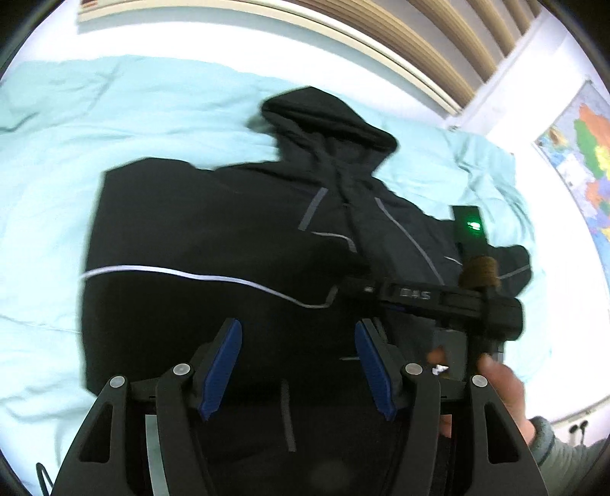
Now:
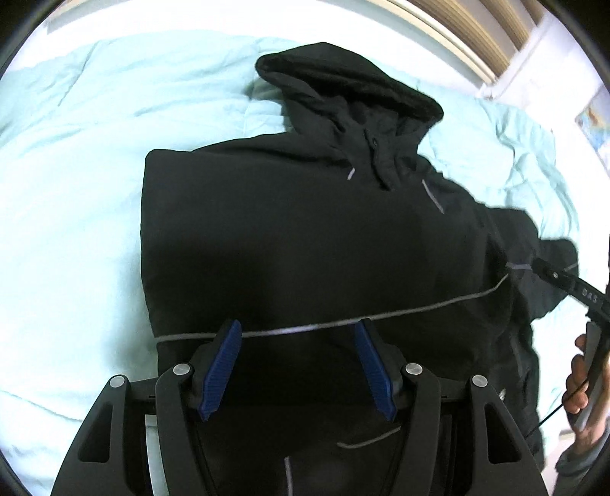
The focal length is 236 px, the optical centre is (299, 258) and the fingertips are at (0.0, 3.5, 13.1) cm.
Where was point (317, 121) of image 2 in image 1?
[300, 152]
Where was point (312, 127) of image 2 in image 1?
[296, 157]
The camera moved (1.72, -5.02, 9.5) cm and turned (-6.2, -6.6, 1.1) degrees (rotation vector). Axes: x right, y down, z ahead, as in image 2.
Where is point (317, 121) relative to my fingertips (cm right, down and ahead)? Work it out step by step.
Match in image 1: (300, 152)
Lens distortion: too large to triangulate
Estimated depth: about 24.8 cm
Right of the camera: about 2.3 cm
Down from the camera: about -16.5 cm
Offset = (right, down, depth) - fingertips = (2.3, -16.5, 24.8) - (0.0, 3.5, 13.1) = (2.3, -20.0, 11.7) cm
Between the fingers? no
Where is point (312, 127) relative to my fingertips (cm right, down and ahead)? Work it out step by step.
Match in image 1: (296, 157)
Lens distortion: too large to triangulate
Estimated depth: about 24.1 cm
Right of the camera: about 1.6 cm
Down from the camera: about -15.0 cm
Offset = (right, down, depth) - fingertips = (1.6, -15.0, 24.1) - (0.0, 3.5, 13.1) = (1.6, -18.5, 11.0) cm
Between the fingers? no
